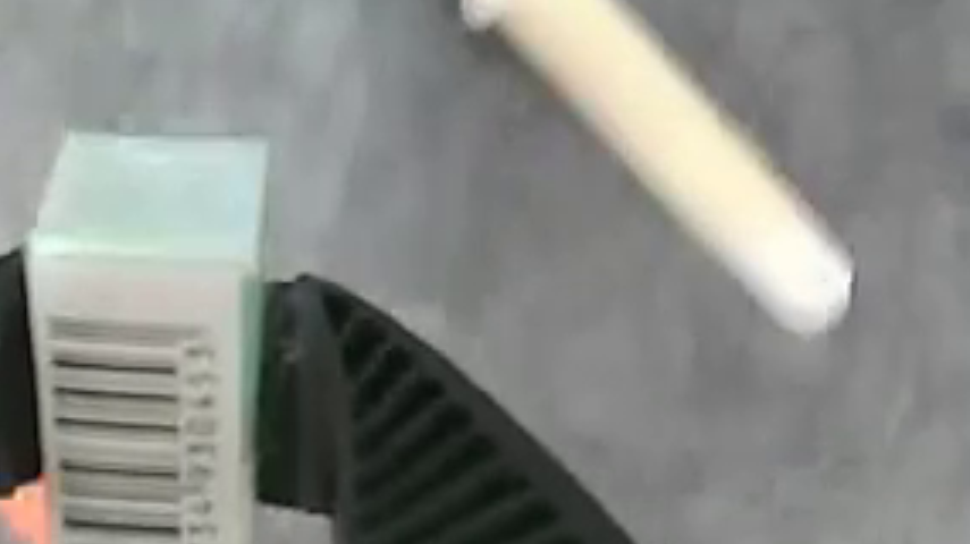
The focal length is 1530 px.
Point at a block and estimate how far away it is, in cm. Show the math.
Position in the image: (148, 528)
Edges: (49, 497), (253, 500)
Apparent span = sqrt((253 - 49)^2 + (500 - 497)^2) = 204 px
Real span: about 1.7 cm
Distance = focal length * real span / apparent span = 1530 * 1.7 / 204 = 12.8 cm
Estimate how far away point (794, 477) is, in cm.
21.5
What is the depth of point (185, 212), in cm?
12.1
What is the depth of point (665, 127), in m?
0.189
